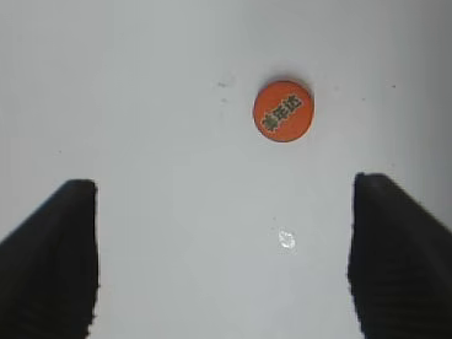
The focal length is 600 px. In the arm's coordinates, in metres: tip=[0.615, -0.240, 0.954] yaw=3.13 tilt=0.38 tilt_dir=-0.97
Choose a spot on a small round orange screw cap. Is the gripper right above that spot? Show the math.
Small round orange screw cap: pixel (284, 108)
Going straight down, the gripper lands at: (295, 111)
Gap right in the image ≈ -0.005 m
Gap up in the image ≈ 0.001 m
Image right, in the arm's axes = (cos(yaw), sin(yaw)) = (cos(3.13), sin(3.13)) = (-1.000, 0.012)
Image up, in the arm's axes = (-sin(yaw), cos(yaw)) = (-0.012, -1.000)
Move = gap right * image right + gap up * image up = -0.005 * (-1.000, 0.012) + 0.001 * (-0.012, -1.000) = (0.005, -0.001) m
Target = tip + move = (0.615, -0.240) + (0.005, -0.001) = (0.620, -0.241) m
Length of the move = sqrt(0.005^2 + (-0.001)^2) = 0.005 m
Lined up (within 0.02 m)? 0.005 < 0.02, so yes
